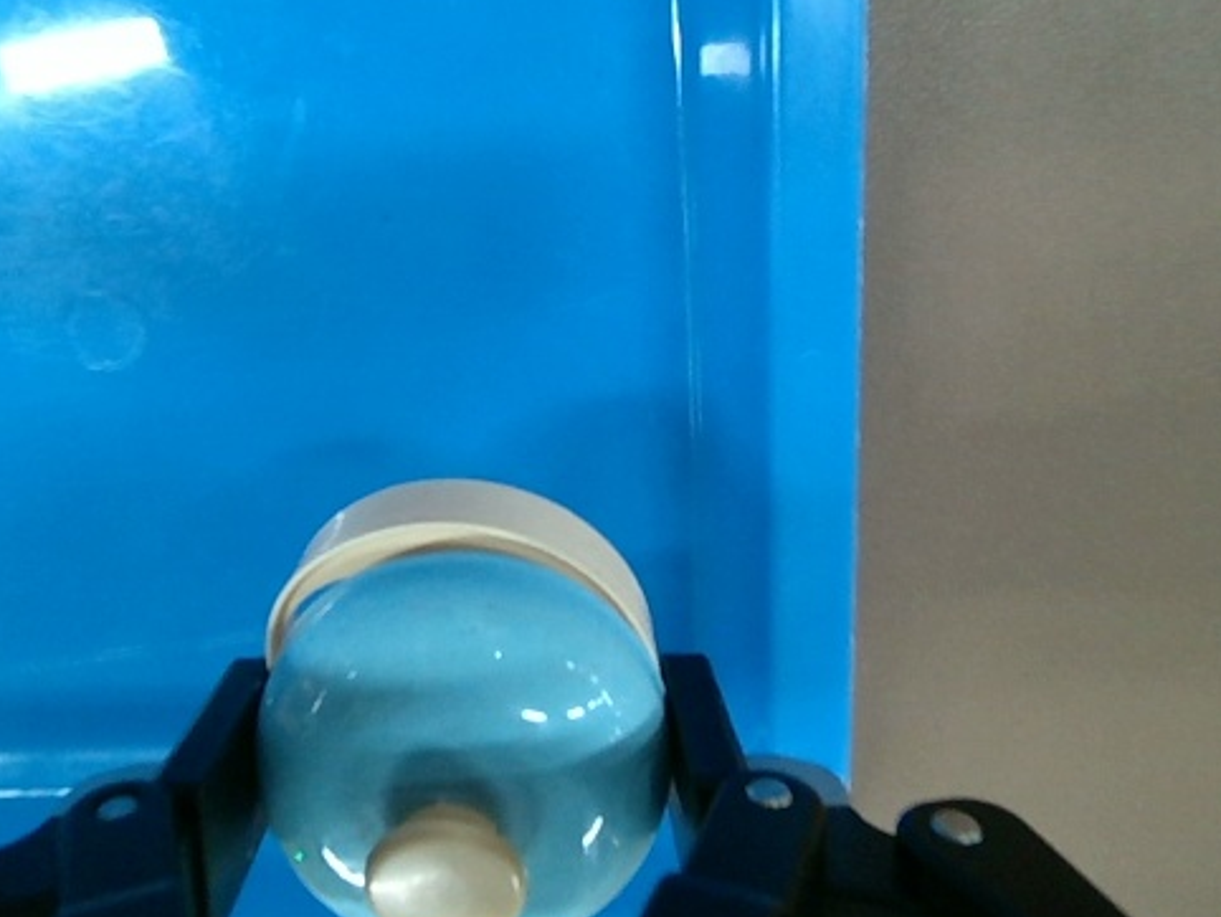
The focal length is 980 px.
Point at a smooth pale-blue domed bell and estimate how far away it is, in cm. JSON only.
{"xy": [459, 728], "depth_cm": 12.1}
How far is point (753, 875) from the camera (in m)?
0.094
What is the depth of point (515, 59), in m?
0.174
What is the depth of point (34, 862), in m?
0.109
